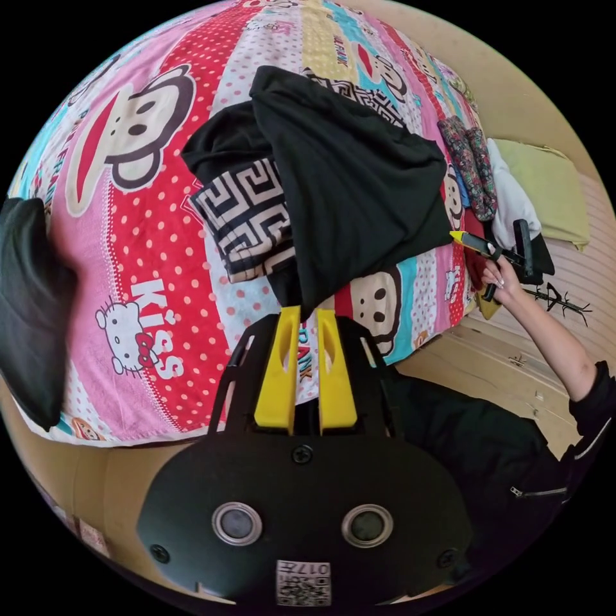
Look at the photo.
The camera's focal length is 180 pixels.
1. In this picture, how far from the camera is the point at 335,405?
The camera is 6.7 cm from the point at 335,405.
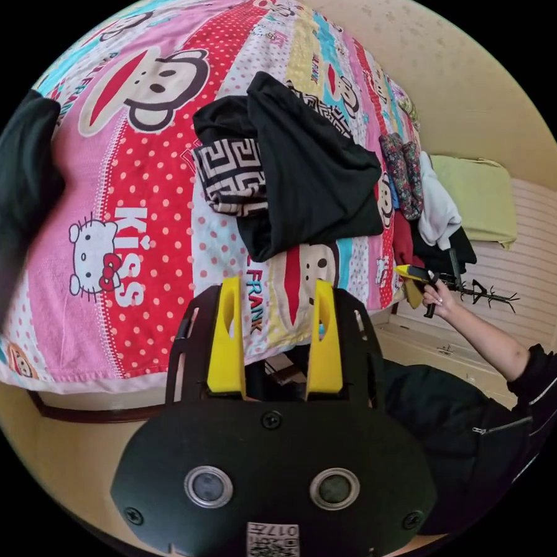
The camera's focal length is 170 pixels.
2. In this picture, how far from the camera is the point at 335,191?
The camera is 25.5 cm from the point at 335,191.
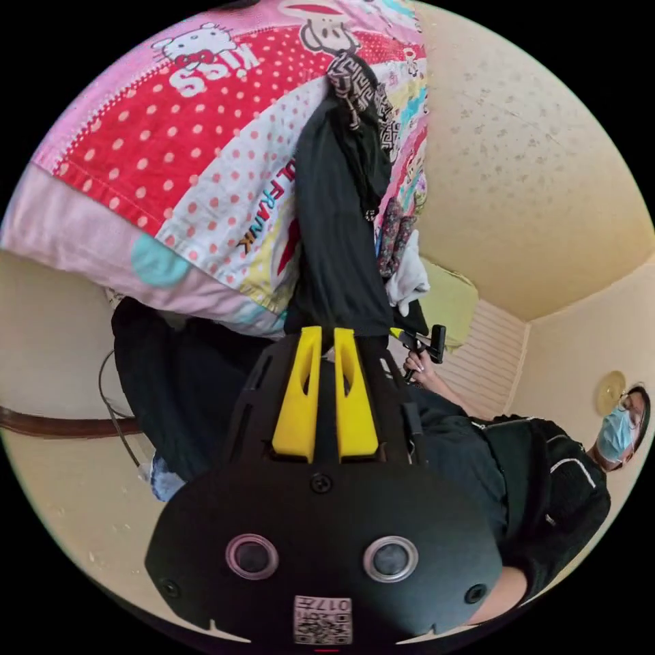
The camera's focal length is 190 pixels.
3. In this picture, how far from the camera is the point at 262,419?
The camera is 6.8 cm from the point at 262,419.
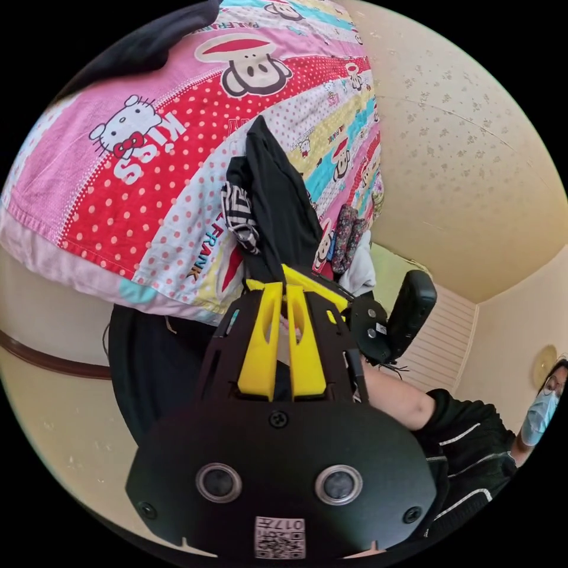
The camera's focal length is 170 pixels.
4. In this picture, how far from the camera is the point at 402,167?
The camera is 97.0 cm from the point at 402,167.
